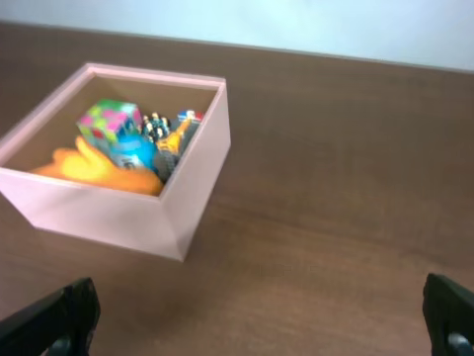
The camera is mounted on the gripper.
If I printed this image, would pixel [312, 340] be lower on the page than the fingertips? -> yes
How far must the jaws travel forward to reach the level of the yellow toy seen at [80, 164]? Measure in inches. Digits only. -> 9.7
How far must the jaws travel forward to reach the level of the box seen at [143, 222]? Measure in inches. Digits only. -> 7.2
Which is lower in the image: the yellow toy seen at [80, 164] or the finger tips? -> the finger tips
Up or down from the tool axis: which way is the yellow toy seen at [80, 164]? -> down
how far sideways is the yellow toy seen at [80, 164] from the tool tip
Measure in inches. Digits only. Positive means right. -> -7.4
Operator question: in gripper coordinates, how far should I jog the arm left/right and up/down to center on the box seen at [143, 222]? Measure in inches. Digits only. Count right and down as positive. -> -4.1, 3.7
